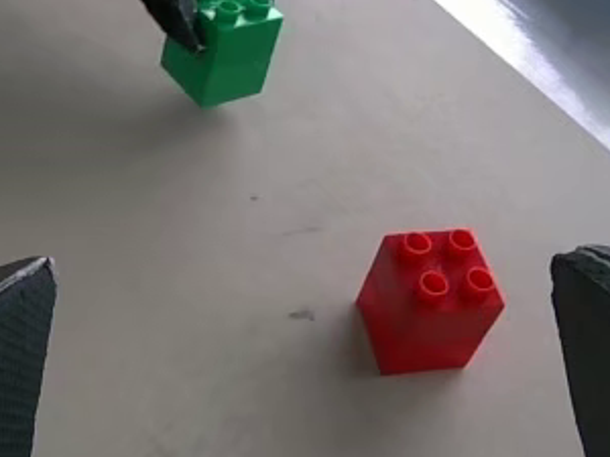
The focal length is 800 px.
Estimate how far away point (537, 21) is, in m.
0.404
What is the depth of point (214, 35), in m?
0.295
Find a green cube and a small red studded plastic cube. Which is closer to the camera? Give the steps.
Green cube: pixel (242, 23), depth ≈ 29.7 cm
Small red studded plastic cube: pixel (428, 297), depth ≈ 23.6 cm
Compare the depths: 23.6 < 29.7
Closer: small red studded plastic cube
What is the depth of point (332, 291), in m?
0.275
